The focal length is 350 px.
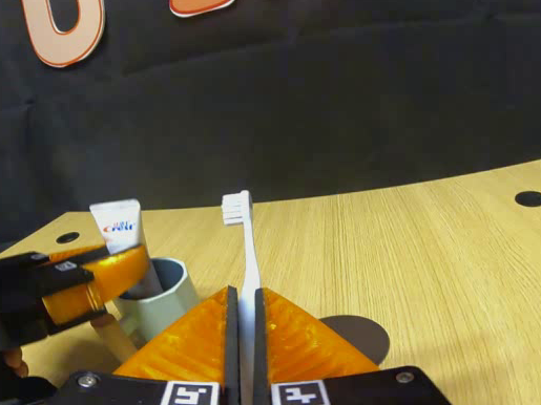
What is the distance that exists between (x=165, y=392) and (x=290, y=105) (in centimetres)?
50.0

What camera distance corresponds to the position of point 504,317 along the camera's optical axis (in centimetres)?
22.1

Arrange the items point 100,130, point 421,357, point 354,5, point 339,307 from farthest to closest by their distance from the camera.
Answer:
1. point 100,130
2. point 354,5
3. point 339,307
4. point 421,357

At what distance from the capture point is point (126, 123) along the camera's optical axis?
1.929ft

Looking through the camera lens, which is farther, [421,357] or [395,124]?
[395,124]

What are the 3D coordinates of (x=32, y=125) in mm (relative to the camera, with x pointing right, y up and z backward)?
(-538, 189, -632)

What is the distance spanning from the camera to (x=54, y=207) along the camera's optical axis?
73.3 cm

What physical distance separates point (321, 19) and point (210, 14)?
175 millimetres

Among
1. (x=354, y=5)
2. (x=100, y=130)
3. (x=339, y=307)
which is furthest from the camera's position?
(x=100, y=130)

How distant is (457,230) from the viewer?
367mm

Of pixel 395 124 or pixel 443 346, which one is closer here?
pixel 443 346

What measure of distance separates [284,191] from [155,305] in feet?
1.27

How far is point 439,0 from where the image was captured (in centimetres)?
38.0

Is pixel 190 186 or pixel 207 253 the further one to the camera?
pixel 190 186

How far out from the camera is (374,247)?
0.38 m

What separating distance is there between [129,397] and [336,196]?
0.50m

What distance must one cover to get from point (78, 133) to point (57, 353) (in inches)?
20.76

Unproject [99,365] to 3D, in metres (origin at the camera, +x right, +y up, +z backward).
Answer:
(-0.154, -0.182, -0.264)

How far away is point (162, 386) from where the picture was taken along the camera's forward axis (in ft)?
0.24

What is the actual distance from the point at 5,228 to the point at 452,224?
948 mm

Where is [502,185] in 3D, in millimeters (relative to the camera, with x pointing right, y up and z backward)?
(352, 19, -436)

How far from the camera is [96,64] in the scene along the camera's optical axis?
54.0 centimetres

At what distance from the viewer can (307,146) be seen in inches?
21.42
